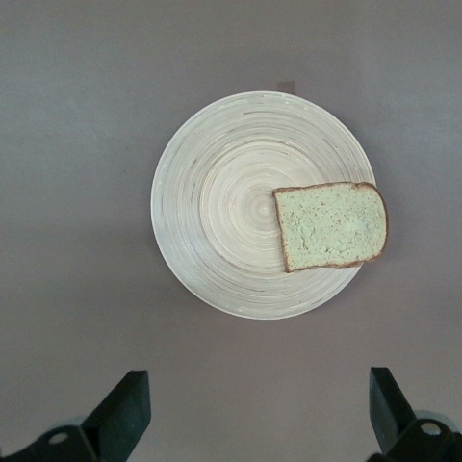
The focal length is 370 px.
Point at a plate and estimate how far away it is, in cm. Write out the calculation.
Location: (253, 143)
Edge pixels: (240, 316), (280, 93)
Apparent size = sqrt((280 - 240)^2 + (316 - 93)^2) = 227 px
Real size: about 30.3 cm
Depth = focal length * real size / apparent size = 370 * 30.3 / 227 = 49.4 cm
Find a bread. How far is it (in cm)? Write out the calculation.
Location: (332, 223)
Edge pixels: (280, 230), (386, 220)
Apparent size = sqrt((386 - 280)^2 + (230 - 220)^2) = 106 px
Real size: about 14.0 cm
Depth = focal length * real size / apparent size = 370 * 14.0 / 106 = 48.9 cm
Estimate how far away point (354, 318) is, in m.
0.56
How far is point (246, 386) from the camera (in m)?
0.58
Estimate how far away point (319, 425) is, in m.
0.59
